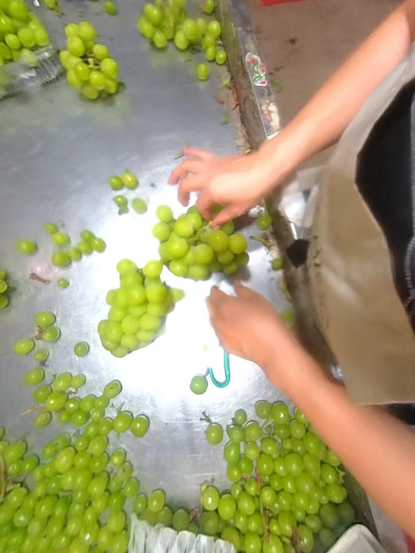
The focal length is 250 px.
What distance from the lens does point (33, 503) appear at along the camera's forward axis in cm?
38.7

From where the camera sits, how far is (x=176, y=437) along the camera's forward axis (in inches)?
16.37

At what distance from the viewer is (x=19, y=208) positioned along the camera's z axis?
47.6 cm

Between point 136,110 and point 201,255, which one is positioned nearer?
point 201,255

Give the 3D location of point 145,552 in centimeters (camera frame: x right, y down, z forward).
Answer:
(-8.6, 38.1, 35.9)

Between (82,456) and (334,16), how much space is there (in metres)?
2.33

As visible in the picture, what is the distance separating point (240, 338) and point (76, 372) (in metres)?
0.30

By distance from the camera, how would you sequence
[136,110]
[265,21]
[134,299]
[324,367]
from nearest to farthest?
1. [324,367]
2. [134,299]
3. [136,110]
4. [265,21]

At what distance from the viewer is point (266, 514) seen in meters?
0.39

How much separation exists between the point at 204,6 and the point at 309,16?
57.33 inches

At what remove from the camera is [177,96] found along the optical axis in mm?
508

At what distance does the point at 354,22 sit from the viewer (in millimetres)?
1429

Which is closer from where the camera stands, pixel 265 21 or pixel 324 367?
pixel 324 367

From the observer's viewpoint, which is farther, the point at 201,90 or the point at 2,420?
the point at 201,90

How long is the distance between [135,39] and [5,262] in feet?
1.72

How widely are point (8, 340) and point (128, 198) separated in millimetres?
323

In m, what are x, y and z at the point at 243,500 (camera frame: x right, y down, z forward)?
(0.054, 0.330, 0.379)

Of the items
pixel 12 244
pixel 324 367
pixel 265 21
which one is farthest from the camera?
pixel 265 21

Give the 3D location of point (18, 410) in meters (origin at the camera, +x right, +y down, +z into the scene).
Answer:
(-0.307, 0.216, 0.418)

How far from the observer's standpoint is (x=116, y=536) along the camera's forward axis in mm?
375

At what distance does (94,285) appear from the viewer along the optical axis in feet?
1.50

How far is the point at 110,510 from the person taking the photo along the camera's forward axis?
0.38 meters

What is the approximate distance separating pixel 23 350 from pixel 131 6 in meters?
0.73
